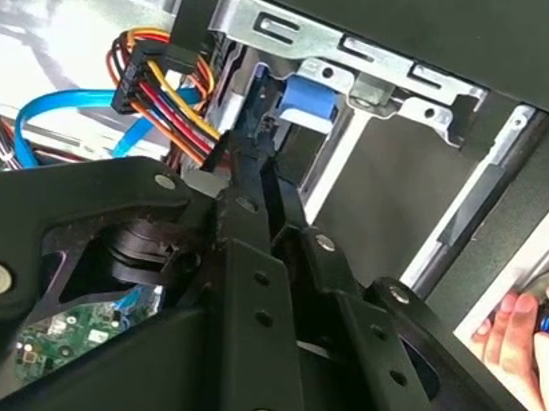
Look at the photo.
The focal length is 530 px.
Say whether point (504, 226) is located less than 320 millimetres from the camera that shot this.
yes
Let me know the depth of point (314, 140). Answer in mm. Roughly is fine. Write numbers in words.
one hundred seventy-six millimetres
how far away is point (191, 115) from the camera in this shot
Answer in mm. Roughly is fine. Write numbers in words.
one hundred sixty-nine millimetres
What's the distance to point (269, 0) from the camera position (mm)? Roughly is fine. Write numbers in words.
one hundred thirty-six millimetres
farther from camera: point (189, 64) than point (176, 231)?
yes
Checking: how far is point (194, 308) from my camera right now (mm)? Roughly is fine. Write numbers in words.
eighty-eight millimetres
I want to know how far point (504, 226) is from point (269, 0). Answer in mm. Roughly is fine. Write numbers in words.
one hundred three millimetres
